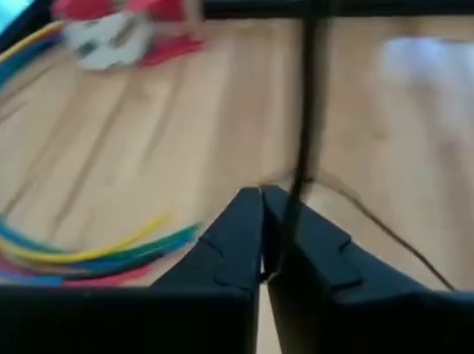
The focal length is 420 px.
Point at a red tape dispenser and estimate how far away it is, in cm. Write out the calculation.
Location: (132, 17)
Opposite edges: (64, 27), (200, 14)
Apparent span = sqrt((200 - 64)^2 + (27 - 14)^2) = 137 px
Actual span ≈ 12.4 cm
Depth = focal length * actual span / apparent span = 420 * 12.4 / 137 = 38.0 cm
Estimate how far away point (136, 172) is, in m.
0.300
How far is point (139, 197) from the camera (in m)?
0.284
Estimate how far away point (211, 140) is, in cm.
31.5
